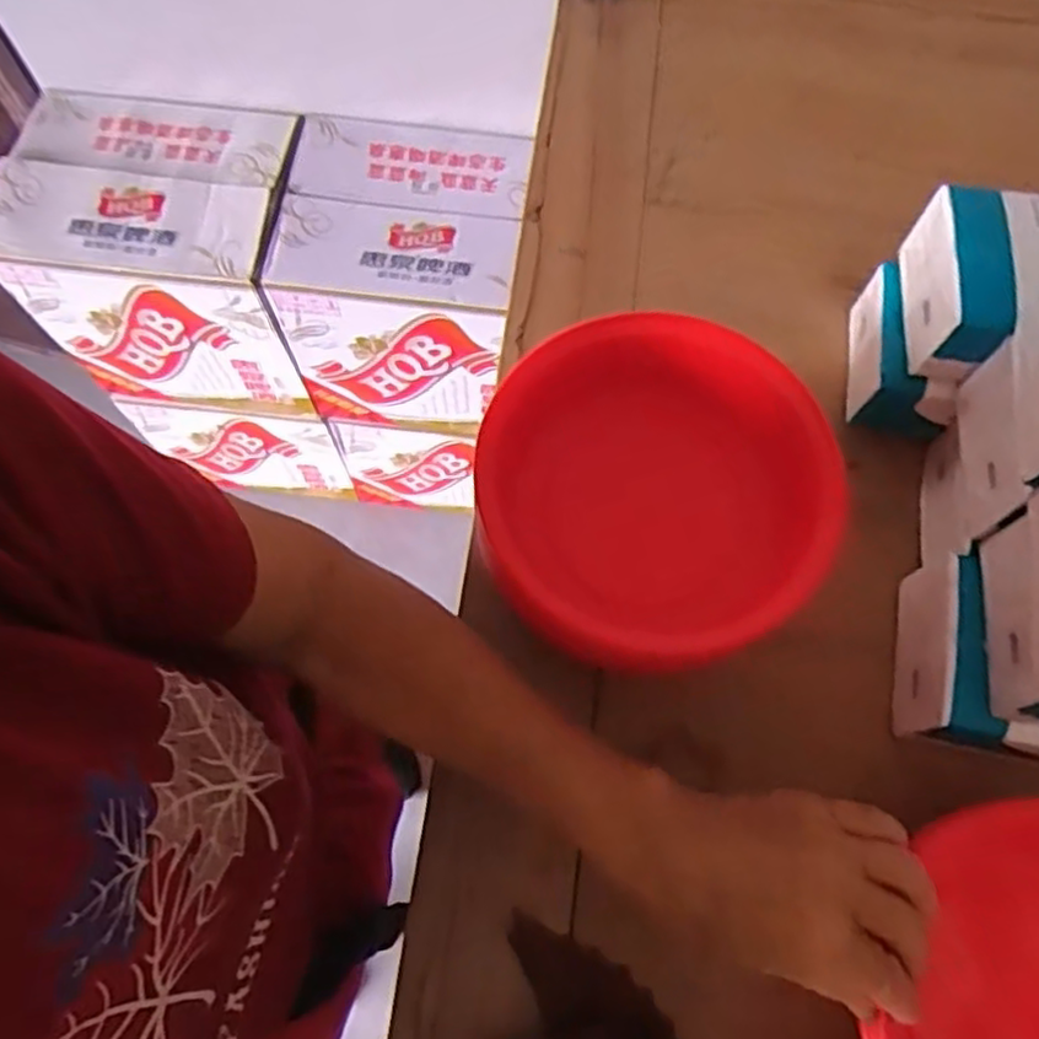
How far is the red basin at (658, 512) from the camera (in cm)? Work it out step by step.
Opposite edges: (475, 489), (846, 489)
Physical size: about 18.6 cm
Size in pixels = 846 - 475 = 371 px
Focal length: about 820 px
Distance = focal length * physical size / size in pixels = 820 * 18.6 / 371 = 41.1 cm
